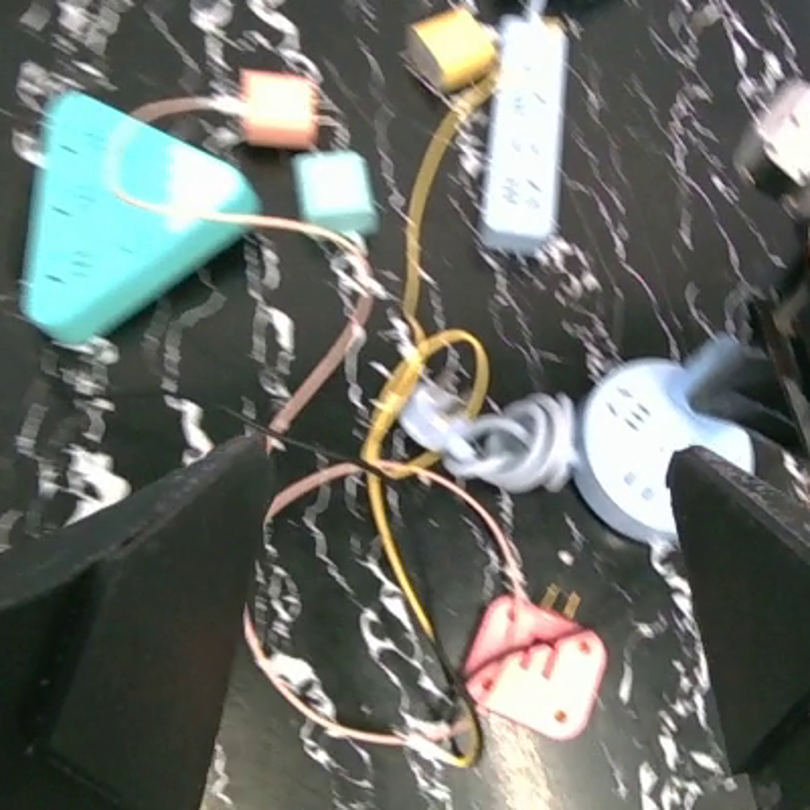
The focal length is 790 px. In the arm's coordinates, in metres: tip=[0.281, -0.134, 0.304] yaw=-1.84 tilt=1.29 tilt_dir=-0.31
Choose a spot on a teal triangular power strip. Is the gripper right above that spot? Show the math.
Teal triangular power strip: pixel (106, 256)
Spot straight below the gripper: (394, 614)
Error right in the image: about -0.167 m
Error up in the image: about 0.175 m
Image right, in the arm's axes = (cos(yaw), sin(yaw)) = (cos(-1.84), sin(-1.84)) = (-0.266, -0.964)
Image up, in the arm's axes = (-sin(yaw), cos(yaw)) = (0.964, -0.266)
Move = error right * image right + error up * image up = -0.167 * (-0.266, -0.964) + 0.175 * (0.964, -0.266) = (0.213, 0.114) m
Goal = tip + move = (0.281, -0.134) + (0.213, 0.114) = (0.494, -0.020) m
Length of the move = sqrt(0.213^2 + 0.114^2) = 0.242 m
Lined up (within 0.02 m)? 0.242 >= 0.02, so no
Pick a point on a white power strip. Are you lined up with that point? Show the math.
White power strip: pixel (525, 148)
Spot straight below the gripper: (394, 614)
Error right in the image: about 0.067 m
Error up in the image: about 0.284 m
Image right, in the arm's axes = (cos(yaw), sin(yaw)) = (cos(-1.84), sin(-1.84)) = (-0.266, -0.964)
Image up, in the arm's axes = (-sin(yaw), cos(yaw)) = (0.964, -0.266)
Move = error right * image right + error up * image up = 0.067 * (-0.266, -0.964) + 0.284 * (0.964, -0.266) = (0.256, -0.140) m
Goal = tip + move = (0.281, -0.134) + (0.256, -0.140) = (0.537, -0.274) m
Length of the move = sqrt(0.256^2 + (-0.140)^2) = 0.292 m
Lined up (within 0.02 m)? 0.292 >= 0.02, so no
